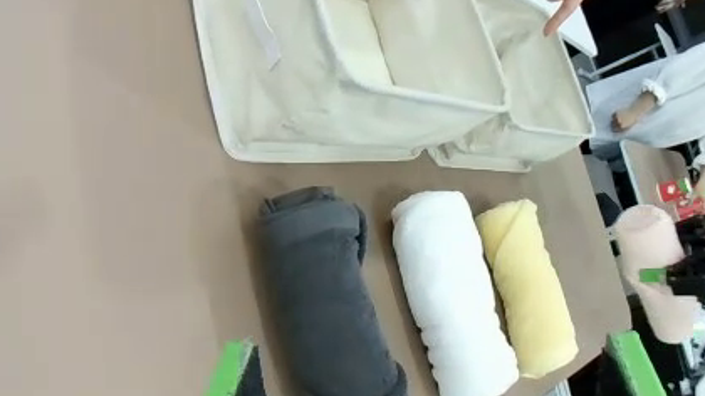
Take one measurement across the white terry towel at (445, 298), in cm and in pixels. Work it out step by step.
Real size ≈ 8.1 cm
Endpoints: (412, 309), (491, 285)
Apparent size = sqrt((491 - 412)^2 + (309 - 285)^2) = 83 px
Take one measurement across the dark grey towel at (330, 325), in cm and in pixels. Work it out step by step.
Real size ≈ 7.4 cm
Endpoints: (280, 338), (374, 314)
Apparent size = sqrt((374 - 280)^2 + (338 - 314)^2) = 97 px
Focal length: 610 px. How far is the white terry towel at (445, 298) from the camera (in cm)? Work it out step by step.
Distance from the camera = focal length * real size / apparent size = 610 * 8.1 / 83 = 59.5 cm
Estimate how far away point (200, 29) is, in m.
0.49
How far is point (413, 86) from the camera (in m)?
0.69
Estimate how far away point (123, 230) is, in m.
0.38
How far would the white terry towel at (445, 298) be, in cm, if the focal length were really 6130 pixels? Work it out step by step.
Distance from the camera = focal length * real size / apparent size = 6130 * 8.1 / 83 = 598.2 cm
